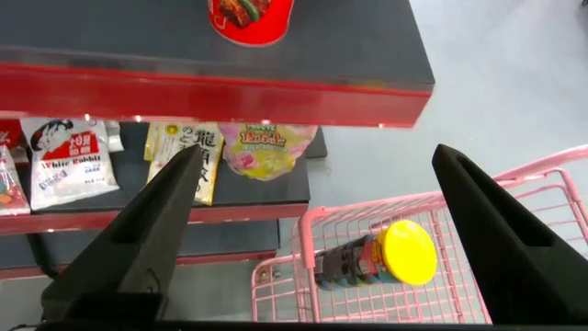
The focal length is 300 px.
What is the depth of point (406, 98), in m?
0.27
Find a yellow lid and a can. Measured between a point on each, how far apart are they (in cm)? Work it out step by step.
Yellow lid: pixel (409, 254), depth ≈ 32.5 cm
Can: pixel (250, 21), depth ≈ 20.6 cm
Difference in the image plane ≈ 24.7 cm
Depth difference = 32.5 - 20.6 = 11.9 cm
Distance = sqrt(difference in the image plane^2 + depth difference^2) = sqrt(24.7^2 + 11.9^2) = 27.4 cm
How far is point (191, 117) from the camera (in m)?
0.24
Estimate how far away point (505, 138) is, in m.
1.64
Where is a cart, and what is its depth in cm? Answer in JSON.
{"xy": [288, 300], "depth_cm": 100.4}
